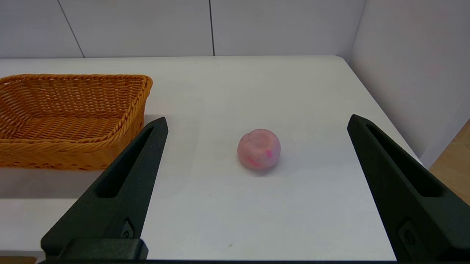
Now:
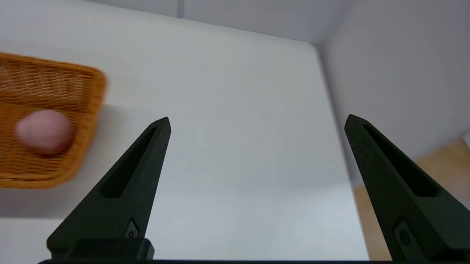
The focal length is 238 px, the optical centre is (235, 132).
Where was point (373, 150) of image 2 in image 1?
on the gripper
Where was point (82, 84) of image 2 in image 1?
[133, 91]
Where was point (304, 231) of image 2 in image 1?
hidden
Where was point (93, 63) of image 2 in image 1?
hidden
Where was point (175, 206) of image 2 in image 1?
[218, 187]
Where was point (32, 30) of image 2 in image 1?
hidden
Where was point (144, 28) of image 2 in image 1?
[185, 66]
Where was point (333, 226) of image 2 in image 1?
hidden
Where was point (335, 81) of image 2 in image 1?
[372, 76]
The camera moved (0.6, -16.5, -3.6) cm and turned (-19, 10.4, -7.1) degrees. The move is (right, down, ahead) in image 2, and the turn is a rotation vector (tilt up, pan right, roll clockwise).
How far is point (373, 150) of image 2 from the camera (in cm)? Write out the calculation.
Same point in image 1: it moves with the camera, so can't triangulate
Depth by eye ≈ 10.1 cm
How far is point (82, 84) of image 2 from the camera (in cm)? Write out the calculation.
Same point in image 1: (133, 91)
Lens distortion: small
Without the rotation = (133, 91) rotated by (19, -10.4, 7.1) degrees = (70, -29)
Shift in y = -29 - 84 = -113 px
Pixels from centre = -29 - 132 = -161 px
Depth = (focal length * move down - pixels from centre * move ahead) / shift = (238 * (-16.5) - (-161) * (-3.6)) / (-113) = (-3927 - 579.6) / (-113) = -4506.6 / (-113) = 39.9 cm
